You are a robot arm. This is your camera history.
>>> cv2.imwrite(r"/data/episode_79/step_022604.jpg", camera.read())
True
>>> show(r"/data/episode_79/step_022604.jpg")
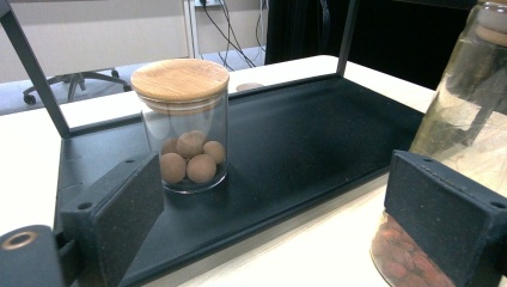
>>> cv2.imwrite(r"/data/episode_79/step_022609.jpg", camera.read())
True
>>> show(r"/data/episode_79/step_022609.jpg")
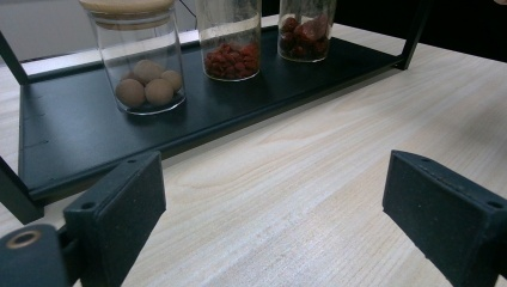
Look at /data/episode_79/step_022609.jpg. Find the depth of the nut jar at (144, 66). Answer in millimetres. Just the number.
199
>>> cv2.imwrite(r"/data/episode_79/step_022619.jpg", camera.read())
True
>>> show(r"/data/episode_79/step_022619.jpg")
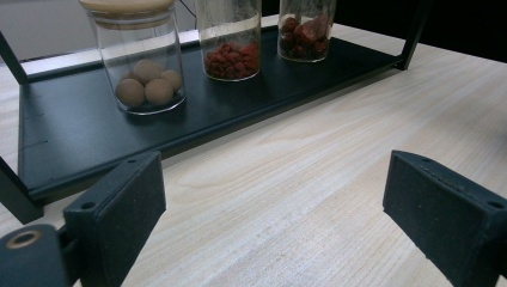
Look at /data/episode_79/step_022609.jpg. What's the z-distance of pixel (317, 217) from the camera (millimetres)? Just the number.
152
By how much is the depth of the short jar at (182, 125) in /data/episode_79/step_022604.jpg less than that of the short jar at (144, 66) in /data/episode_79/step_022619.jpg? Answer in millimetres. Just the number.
27
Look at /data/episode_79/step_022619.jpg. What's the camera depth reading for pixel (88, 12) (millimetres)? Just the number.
178
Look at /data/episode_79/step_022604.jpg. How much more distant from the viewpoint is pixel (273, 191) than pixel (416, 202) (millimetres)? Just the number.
134
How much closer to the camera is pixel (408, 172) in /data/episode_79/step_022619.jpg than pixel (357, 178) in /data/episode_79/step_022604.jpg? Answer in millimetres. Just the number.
133
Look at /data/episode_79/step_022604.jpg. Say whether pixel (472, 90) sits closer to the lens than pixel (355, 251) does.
Yes.
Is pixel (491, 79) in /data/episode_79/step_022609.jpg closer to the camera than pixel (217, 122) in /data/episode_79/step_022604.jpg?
No.
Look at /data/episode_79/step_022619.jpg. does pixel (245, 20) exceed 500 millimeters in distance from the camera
No.
